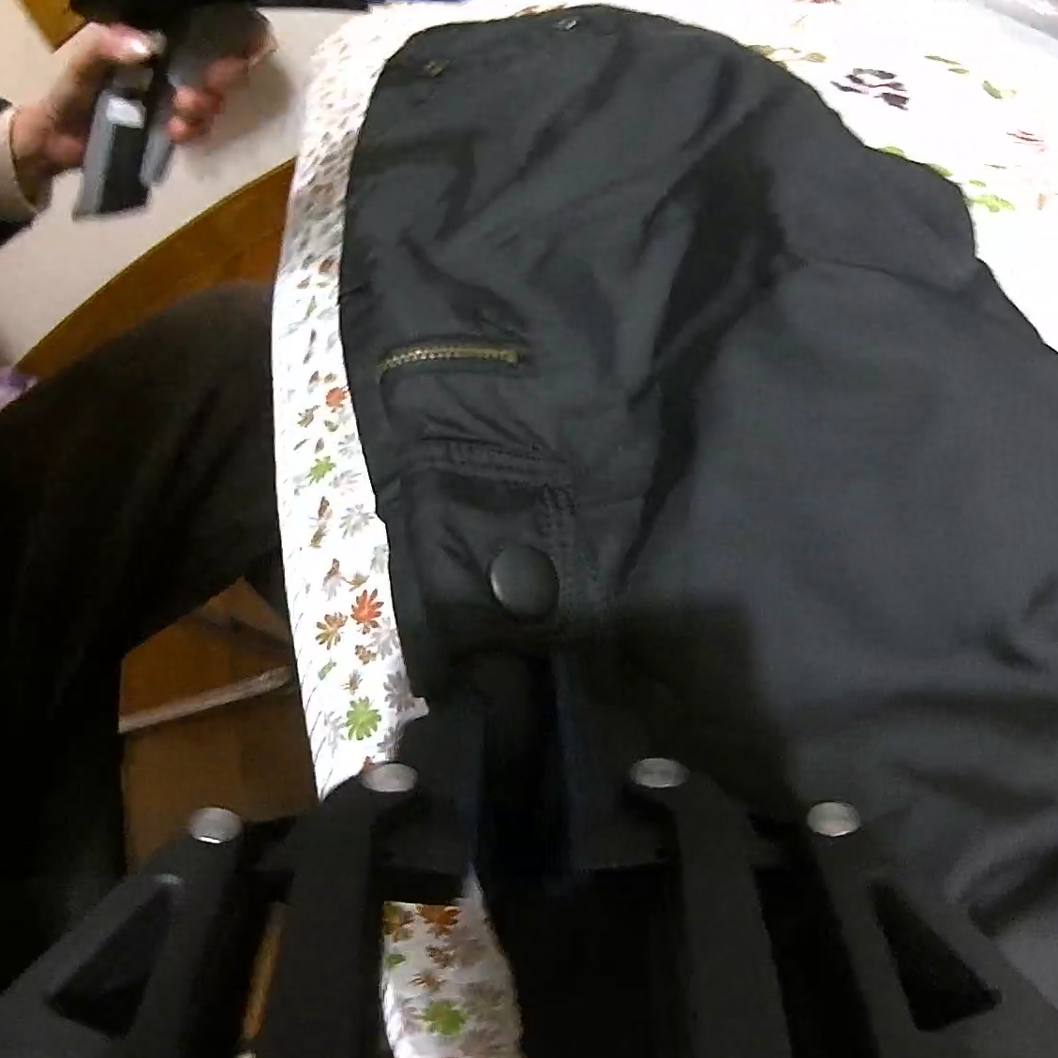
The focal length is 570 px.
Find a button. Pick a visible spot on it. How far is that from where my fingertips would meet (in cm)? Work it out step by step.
Where the fingertips would meet: pixel (523, 677), depth ≈ 12.9 cm
Button: pixel (522, 579), depth ≈ 13.3 cm
Forward = object depth − fingertip depth = 13.3 − 12.9 = 0.4 cm
Right of the fingertips ≈ 0.0 cm
Down from the fingertips ≈ -2.3 cm
Total distance = √(forward² + right² + down²) = √(0.4² + 0.0² + (-2.3)²) = 2.3 cm
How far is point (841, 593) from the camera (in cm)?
11.5
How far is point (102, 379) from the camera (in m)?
0.267
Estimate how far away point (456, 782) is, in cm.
8.4
